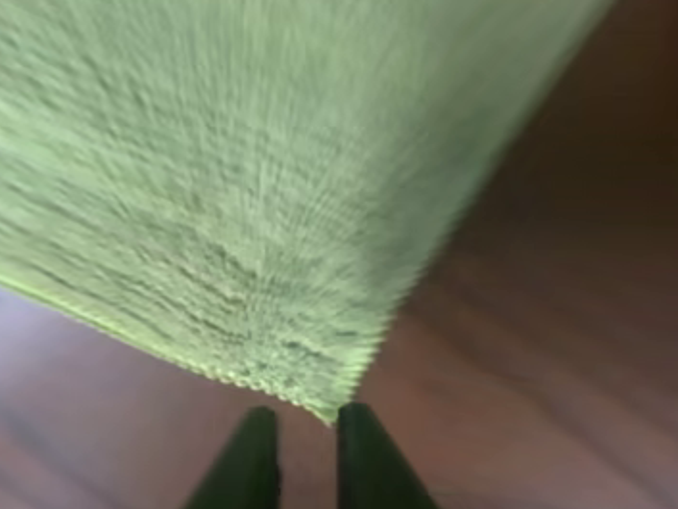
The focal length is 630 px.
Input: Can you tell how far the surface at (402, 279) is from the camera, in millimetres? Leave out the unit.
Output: 133
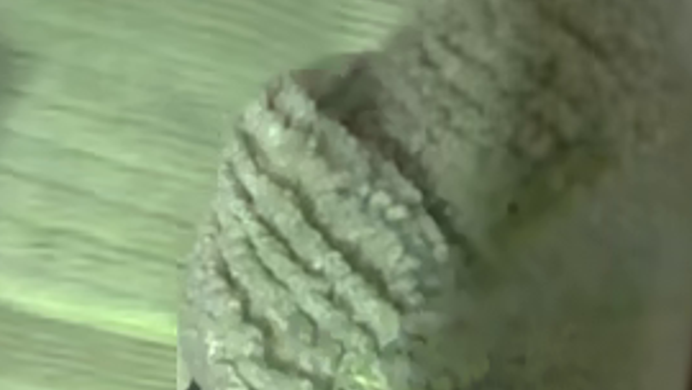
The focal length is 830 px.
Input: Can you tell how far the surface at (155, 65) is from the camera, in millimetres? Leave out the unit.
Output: 167
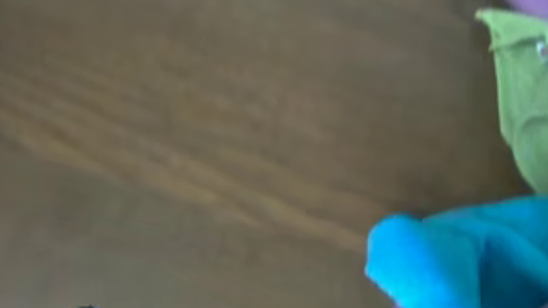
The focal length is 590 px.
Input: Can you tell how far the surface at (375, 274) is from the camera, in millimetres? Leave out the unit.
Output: 375
